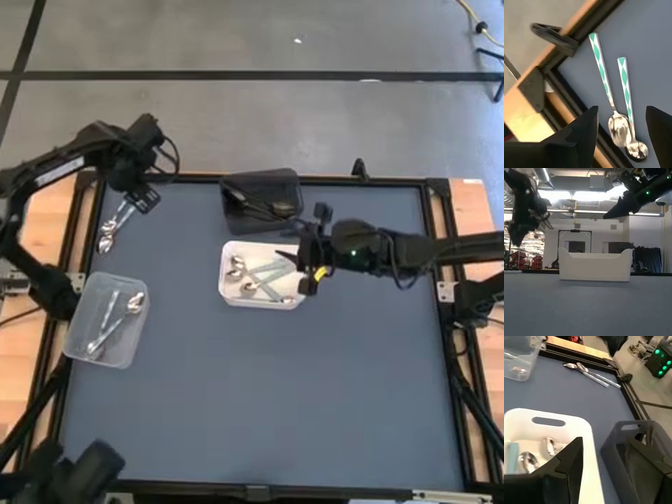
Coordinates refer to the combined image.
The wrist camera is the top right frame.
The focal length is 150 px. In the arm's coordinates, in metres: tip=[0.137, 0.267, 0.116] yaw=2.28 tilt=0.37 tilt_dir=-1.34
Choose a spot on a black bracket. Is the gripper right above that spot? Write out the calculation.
Black bracket: pixel (553, 34)
Where the gripper would land: (641, 84)
Offset right in the image ≈ -0.122 m
Offset up in the image ≈ 0.072 m
Image right, in the arm's axes = (cos(yaw), sin(yaw)) = (cos(2.28), sin(2.28)) = (-0.651, 0.759)
Image up, in the arm's axes = (-sin(yaw), cos(yaw)) = (-0.759, -0.651)
Move = offset right × image right + offset up × image up = -0.122 × (-0.651, 0.759) + 0.072 × (-0.759, -0.651) = (0.025, -0.139) m
New position = tip + move = (0.137, 0.267) + (0.025, -0.139) = (0.162, 0.128) m
Distance to move = √(0.025² + (-0.139)²) = 0.141 m
Lined up (within 0.02 m)? 0.141 ≥ 0.02, so no
